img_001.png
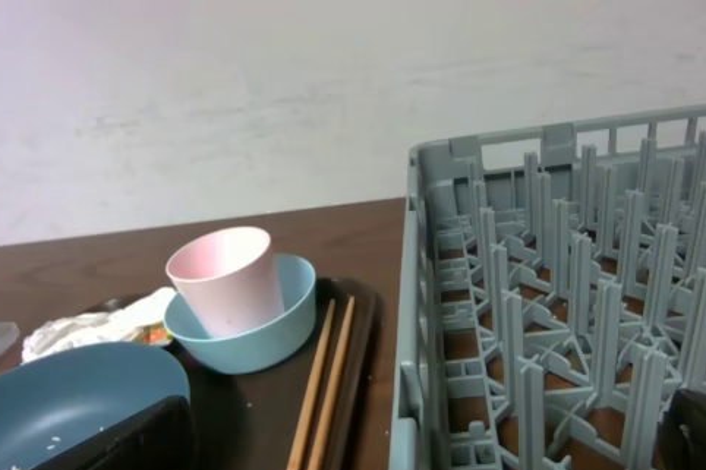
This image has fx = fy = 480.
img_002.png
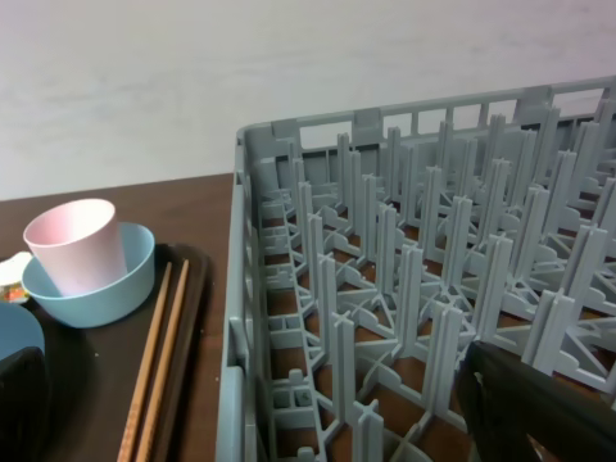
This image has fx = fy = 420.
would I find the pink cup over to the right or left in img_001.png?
left
